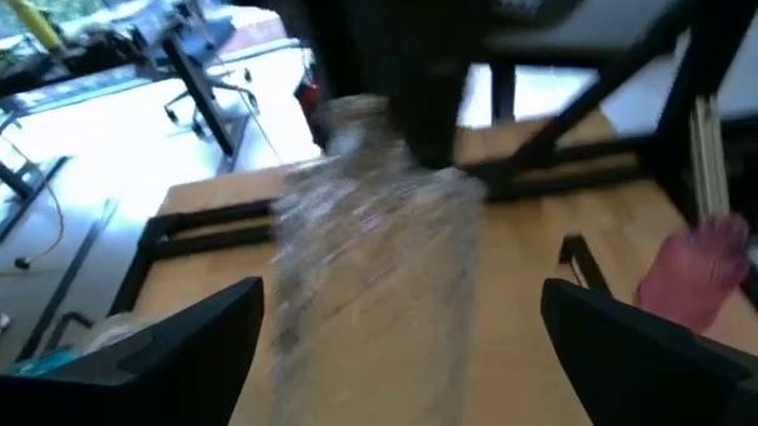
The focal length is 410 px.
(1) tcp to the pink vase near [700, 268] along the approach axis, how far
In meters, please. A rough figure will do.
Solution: 0.22 m.
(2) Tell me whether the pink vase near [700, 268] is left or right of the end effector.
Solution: Right.
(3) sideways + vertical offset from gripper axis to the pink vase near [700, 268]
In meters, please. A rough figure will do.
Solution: 0.28 m to the right, 0.10 m down.
